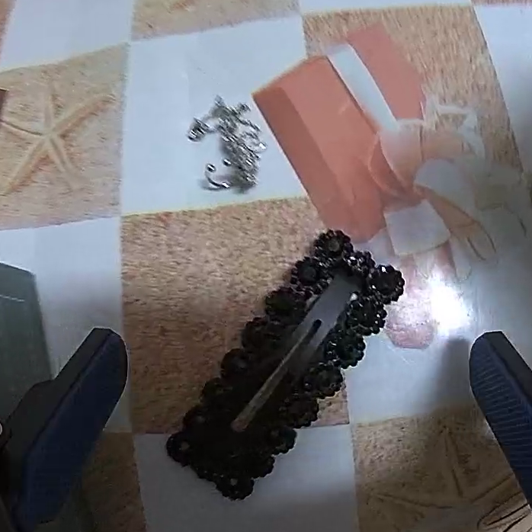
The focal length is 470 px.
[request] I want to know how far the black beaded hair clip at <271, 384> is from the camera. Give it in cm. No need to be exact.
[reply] Somewhere near 12 cm.
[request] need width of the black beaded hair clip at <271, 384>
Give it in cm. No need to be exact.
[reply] I'd put it at 3 cm.
